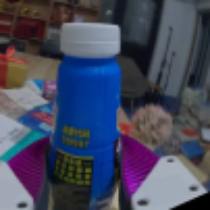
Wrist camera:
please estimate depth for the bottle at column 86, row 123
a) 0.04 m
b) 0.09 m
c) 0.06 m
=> b) 0.09 m
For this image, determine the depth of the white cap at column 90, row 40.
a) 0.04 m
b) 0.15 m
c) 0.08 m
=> c) 0.08 m
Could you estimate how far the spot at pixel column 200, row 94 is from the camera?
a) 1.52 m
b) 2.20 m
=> b) 2.20 m
